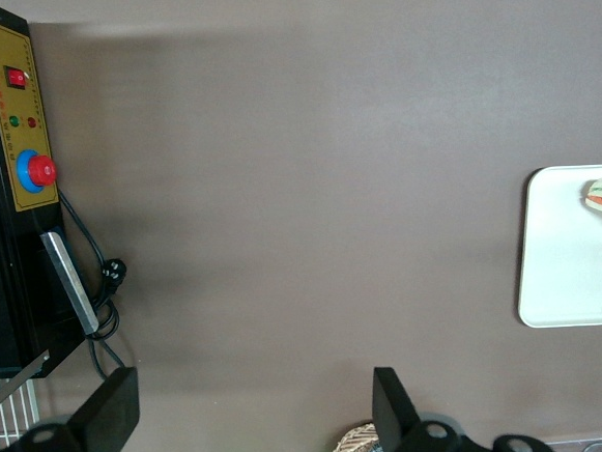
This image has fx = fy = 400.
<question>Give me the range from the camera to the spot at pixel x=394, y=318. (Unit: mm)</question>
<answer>649</answer>
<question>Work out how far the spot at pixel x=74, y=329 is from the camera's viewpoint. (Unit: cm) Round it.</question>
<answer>58</answer>
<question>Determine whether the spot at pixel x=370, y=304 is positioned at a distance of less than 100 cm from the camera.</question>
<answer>yes</answer>
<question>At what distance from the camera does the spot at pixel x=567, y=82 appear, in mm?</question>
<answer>582</answer>
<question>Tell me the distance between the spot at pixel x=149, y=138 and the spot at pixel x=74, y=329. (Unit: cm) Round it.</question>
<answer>30</answer>
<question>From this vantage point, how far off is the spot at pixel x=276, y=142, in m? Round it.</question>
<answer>0.59</answer>
